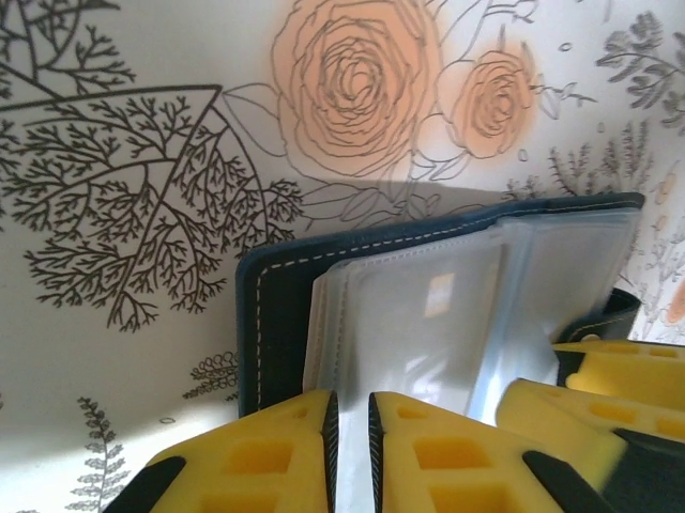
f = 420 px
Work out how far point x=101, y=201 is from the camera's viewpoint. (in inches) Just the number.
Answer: 2.7
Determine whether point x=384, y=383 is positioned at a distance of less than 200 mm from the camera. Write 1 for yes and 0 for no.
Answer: 1
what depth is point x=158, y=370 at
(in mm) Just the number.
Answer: 85
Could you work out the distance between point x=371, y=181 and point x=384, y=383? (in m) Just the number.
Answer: 0.055
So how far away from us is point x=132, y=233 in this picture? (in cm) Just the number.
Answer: 7.3
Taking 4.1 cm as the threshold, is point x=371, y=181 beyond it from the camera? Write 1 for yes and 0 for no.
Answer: 1
